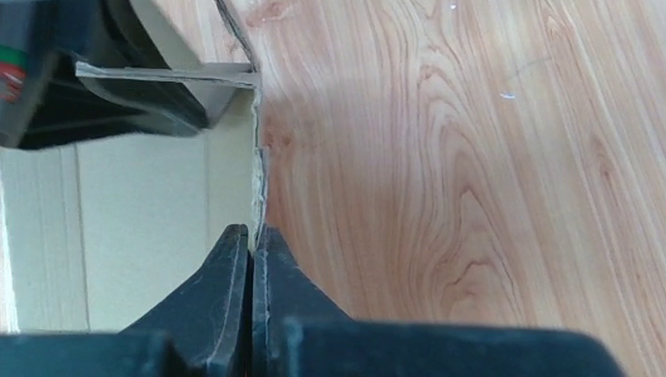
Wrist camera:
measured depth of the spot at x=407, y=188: 0.318m
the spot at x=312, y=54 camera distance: 0.345m
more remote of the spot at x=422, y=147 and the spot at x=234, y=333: The spot at x=422, y=147
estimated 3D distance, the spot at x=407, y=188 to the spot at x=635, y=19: 0.150m
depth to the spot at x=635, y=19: 0.312m
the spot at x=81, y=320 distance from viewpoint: 0.342m
